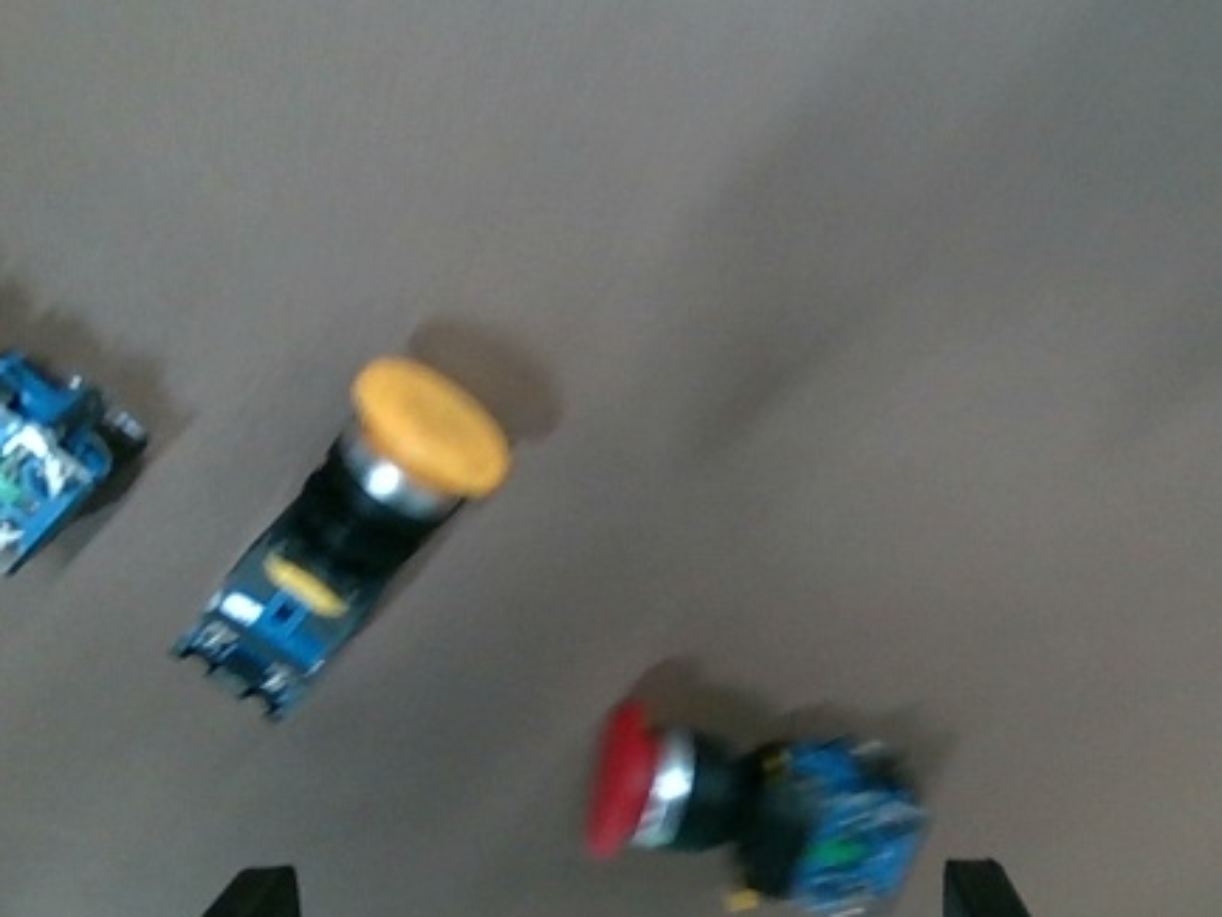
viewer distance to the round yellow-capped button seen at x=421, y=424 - 8.9 inches.
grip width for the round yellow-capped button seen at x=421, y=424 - 1.5 inches.
